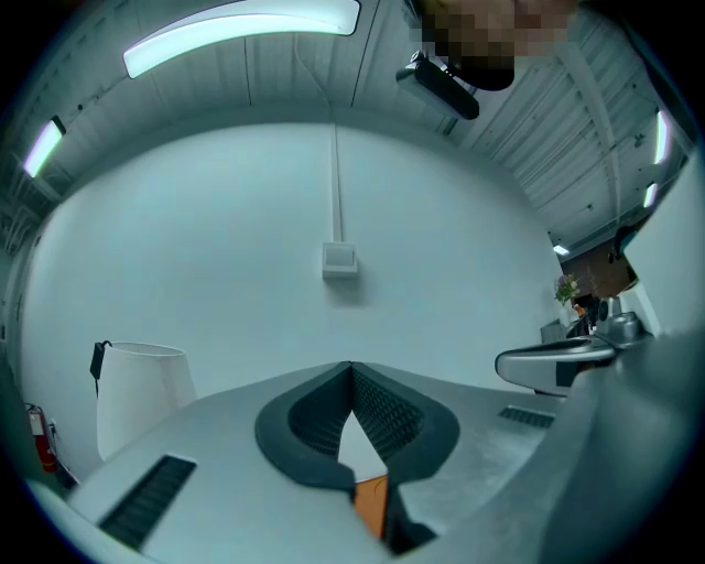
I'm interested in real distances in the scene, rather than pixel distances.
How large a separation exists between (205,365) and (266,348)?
0.16m

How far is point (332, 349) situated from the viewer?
0.36 m

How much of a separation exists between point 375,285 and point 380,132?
2.982ft

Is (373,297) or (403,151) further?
(403,151)

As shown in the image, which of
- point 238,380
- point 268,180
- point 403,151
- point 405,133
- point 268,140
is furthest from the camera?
point 405,133

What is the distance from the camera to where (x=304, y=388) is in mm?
73

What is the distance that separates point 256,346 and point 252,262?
0.21m

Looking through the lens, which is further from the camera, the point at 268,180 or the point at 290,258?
the point at 268,180

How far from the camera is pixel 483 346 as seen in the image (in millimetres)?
450

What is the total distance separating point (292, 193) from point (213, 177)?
1.088ft

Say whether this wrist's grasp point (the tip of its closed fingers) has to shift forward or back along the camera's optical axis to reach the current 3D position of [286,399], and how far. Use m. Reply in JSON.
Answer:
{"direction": "back", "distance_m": 0.048}

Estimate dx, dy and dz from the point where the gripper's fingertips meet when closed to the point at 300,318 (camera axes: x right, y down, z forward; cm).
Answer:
(-12.7, 3.0, 26.1)

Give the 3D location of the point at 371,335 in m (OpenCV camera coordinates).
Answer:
(0.049, 0.129, 0.394)

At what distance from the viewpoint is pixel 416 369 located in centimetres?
38.8

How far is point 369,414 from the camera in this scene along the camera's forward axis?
0.281 ft

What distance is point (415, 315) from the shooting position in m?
0.43

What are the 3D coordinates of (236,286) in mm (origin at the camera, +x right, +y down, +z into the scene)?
(-282, 10, 359)

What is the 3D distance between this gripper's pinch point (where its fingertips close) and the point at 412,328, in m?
0.35

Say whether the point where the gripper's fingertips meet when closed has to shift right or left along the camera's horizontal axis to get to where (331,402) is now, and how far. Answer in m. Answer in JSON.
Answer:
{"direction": "left", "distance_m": 0.020}

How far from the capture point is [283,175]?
493 mm

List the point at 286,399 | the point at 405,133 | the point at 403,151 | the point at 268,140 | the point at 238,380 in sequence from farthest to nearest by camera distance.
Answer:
the point at 405,133 > the point at 403,151 > the point at 268,140 > the point at 238,380 > the point at 286,399

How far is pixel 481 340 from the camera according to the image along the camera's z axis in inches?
17.93

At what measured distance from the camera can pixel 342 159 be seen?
0.58 meters

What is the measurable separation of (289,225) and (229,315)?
0.930 ft

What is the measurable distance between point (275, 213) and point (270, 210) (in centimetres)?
2.0

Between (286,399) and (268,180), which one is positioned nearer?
(286,399)

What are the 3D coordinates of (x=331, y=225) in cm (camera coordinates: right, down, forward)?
(-6.0, -16.8, 46.4)
